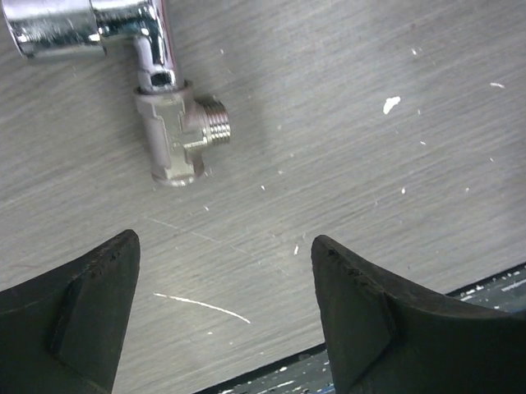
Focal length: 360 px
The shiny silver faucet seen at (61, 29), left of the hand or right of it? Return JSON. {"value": "left"}
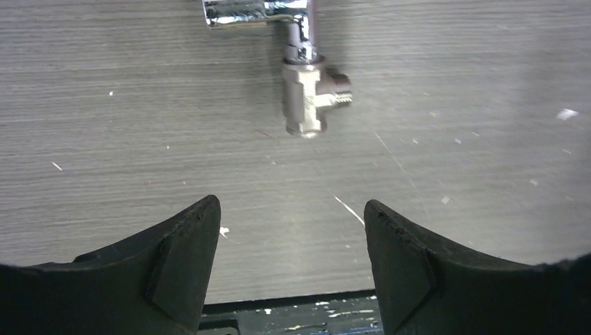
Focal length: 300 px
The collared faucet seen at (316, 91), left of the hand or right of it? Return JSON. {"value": "right"}
